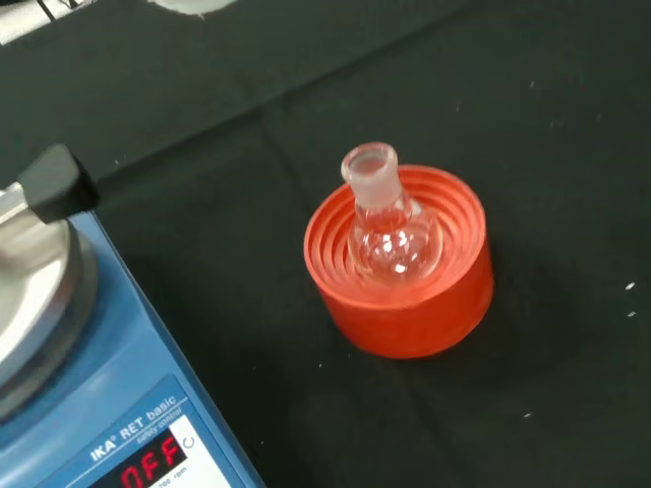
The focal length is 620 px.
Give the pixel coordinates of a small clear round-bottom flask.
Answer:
(391, 230)

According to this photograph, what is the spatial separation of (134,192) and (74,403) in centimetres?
22.1

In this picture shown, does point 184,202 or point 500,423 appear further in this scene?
point 184,202

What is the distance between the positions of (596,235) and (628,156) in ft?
0.215

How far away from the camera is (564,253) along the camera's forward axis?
1.128ft

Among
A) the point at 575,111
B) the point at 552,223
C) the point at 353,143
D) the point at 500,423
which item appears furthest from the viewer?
the point at 353,143

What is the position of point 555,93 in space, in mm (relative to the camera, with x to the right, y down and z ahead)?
(155, -104, 428)

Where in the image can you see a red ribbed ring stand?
[408, 304]

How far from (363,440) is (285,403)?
0.048m

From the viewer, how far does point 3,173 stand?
1.765 feet

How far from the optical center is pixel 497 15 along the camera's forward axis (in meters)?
0.502

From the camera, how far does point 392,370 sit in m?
0.324

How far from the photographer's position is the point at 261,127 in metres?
0.487

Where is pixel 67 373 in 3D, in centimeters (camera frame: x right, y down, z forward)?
(-12.4, 6.1, 29.7)

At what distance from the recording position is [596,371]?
11.68 inches

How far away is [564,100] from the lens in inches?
16.60

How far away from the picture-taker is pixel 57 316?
29.7cm

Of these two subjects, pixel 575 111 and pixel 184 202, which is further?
pixel 184 202

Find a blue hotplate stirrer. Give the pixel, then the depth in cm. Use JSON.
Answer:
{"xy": [70, 386], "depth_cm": 29.3}

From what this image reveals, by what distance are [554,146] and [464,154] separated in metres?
0.056
